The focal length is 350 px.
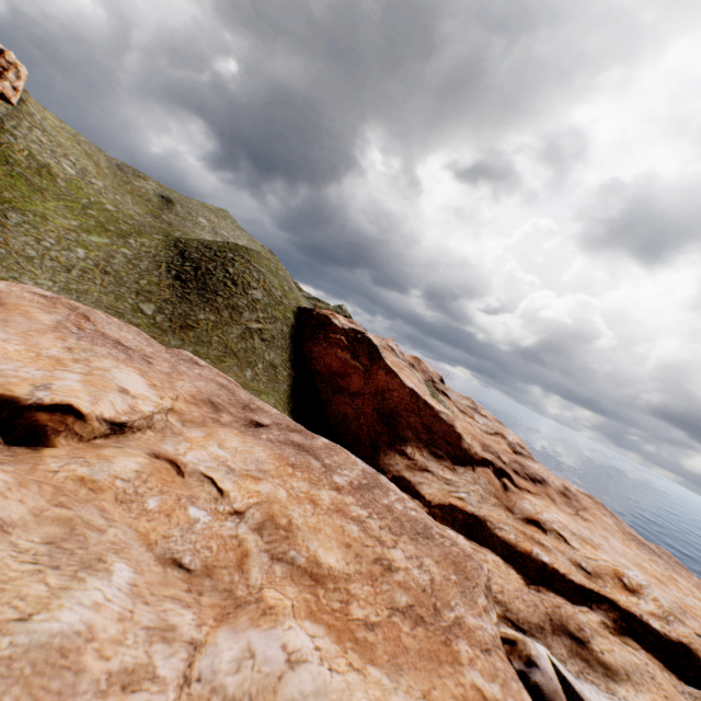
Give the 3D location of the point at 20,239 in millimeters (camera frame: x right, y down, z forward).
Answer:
(-24512, -8252, 26016)

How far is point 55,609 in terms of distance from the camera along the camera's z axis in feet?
26.8

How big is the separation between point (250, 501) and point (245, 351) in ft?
60.2

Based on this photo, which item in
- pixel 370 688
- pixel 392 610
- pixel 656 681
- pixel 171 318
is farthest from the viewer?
pixel 171 318

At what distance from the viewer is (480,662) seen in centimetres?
1180

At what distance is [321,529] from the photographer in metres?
15.0

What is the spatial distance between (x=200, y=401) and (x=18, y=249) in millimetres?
18853

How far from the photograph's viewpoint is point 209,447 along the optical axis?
17578 mm

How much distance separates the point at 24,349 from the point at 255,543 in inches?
556

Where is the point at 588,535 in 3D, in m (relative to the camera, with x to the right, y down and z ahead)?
(21.33, 16.52, 31.38)

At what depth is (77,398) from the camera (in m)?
14.4

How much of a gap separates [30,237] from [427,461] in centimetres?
3686

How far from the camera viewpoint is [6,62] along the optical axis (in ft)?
145

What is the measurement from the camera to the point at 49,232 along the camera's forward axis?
1132 inches

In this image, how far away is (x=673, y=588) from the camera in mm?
29312

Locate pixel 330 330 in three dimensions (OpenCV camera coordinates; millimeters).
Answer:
(-2229, -2229, 38562)

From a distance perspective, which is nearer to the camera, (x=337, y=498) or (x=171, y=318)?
(x=337, y=498)

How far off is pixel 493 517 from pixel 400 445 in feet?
30.2

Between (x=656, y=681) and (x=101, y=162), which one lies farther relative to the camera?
(x=101, y=162)

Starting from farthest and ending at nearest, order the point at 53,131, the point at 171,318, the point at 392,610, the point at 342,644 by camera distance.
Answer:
1. the point at 53,131
2. the point at 171,318
3. the point at 392,610
4. the point at 342,644

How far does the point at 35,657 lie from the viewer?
23.9 ft

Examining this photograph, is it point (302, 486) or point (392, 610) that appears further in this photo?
point (302, 486)

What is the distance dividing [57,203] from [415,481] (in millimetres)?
42122
